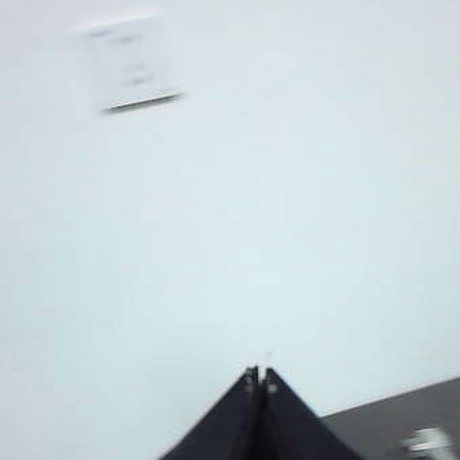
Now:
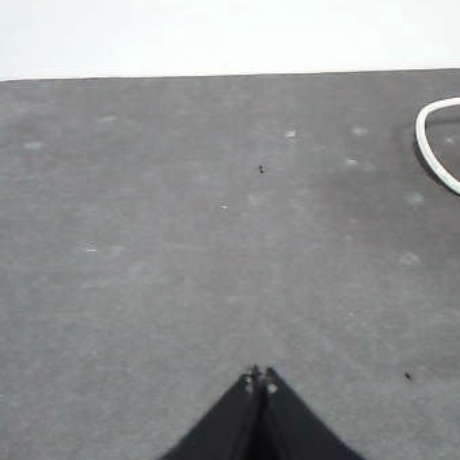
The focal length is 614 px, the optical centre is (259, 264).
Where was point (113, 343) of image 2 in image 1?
out of view
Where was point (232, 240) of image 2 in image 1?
out of view
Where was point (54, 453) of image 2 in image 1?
out of view
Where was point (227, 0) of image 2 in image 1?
[134, 422]
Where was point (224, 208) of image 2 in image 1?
out of view
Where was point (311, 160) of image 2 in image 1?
out of view
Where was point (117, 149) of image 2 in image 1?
out of view
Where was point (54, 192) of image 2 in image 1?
out of view
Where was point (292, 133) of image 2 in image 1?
out of view
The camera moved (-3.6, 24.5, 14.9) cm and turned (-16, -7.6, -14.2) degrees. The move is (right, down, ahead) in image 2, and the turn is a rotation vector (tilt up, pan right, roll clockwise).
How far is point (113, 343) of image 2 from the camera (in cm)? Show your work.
Match in image 1: out of view, so can't triangulate
Estimated depth ≈ 33.1 cm
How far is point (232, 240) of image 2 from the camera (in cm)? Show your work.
Match in image 1: out of view, so can't triangulate
Estimated depth ≈ 41.9 cm
